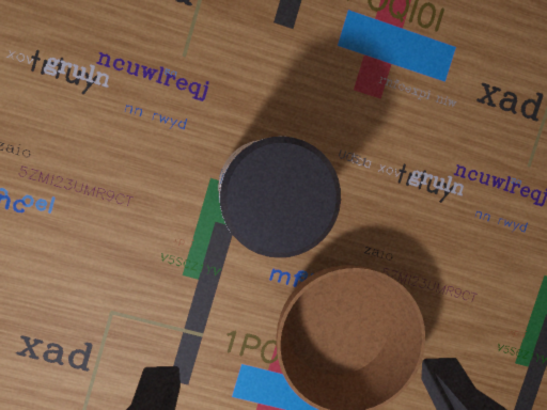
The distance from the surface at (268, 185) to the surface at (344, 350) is 19 cm.
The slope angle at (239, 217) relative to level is 0°.
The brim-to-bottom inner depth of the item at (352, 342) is 4 cm.
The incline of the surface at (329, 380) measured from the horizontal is 68°.
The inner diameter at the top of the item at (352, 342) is 11 cm.
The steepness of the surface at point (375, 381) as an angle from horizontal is 75°.
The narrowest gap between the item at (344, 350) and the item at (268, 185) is 4 cm.
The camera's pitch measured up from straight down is 8°.
